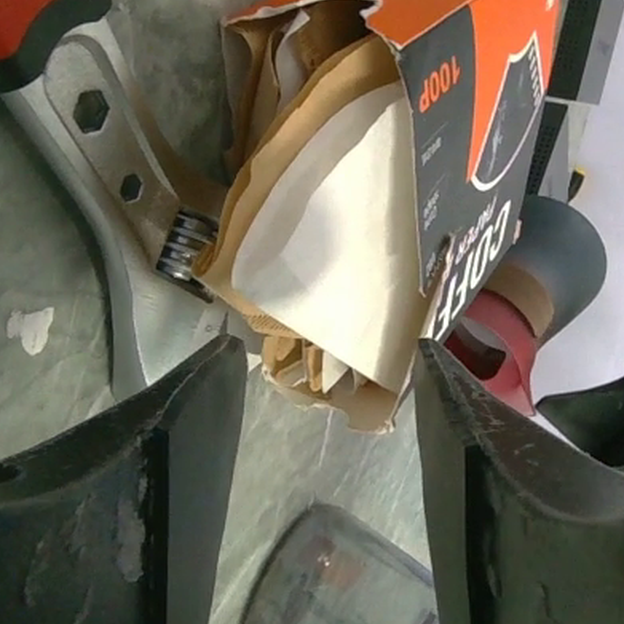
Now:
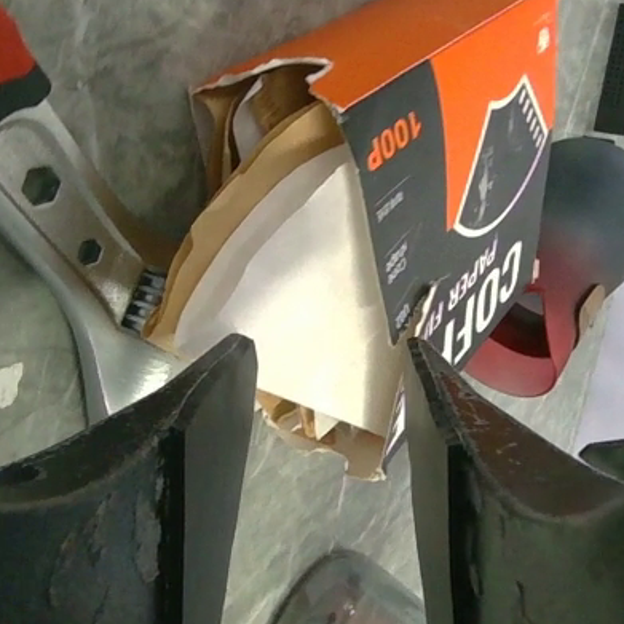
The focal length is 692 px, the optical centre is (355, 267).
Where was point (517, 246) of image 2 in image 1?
[508, 205]
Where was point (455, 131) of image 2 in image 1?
[483, 81]
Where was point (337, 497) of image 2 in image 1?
[319, 451]
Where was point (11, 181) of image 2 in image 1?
[64, 104]
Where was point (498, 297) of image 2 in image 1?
[488, 255]
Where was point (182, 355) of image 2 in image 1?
[234, 298]
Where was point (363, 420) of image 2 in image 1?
[374, 371]
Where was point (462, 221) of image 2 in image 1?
[477, 173]
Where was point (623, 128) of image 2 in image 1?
[574, 93]
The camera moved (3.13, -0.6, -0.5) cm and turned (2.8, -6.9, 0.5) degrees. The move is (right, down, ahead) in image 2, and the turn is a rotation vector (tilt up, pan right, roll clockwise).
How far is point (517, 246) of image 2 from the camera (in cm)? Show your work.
In image 1: (508, 205)
Lens distortion: small
With the camera's turn undone = (508, 205) rotated by (-2.8, 6.9, -0.5) degrees = (597, 236)
Disparity in x = 597 − 517 = 80 px
Pixels from centre = 597 − 355 = 242 px
Depth = (focal length × move right − pixels from centre × move ahead) / disparity = (692 × 3.13 − 242 × (-0.5)) / 80 = (2165.96 − (-121)) / 80 = 2286.96 / 80 = 28.6 cm
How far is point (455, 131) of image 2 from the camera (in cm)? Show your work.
In image 1: (483, 81)
Lens distortion: small
With the camera's turn undone = (483, 81) rotated by (-2.8, 6.9, -0.5) degrees = (568, 110)
Disparity in x = 568 − 455 = 113 px
Pixels from centre = 568 − 355 = 213 px
Depth = (focal length × move right − pixels from centre × move ahead) / disparity = (692 × 3.13 − 213 × (-0.5)) / 113 = (2165.96 − (-106.5)) / 113 = 2272.46 / 113 = 20.1 cm
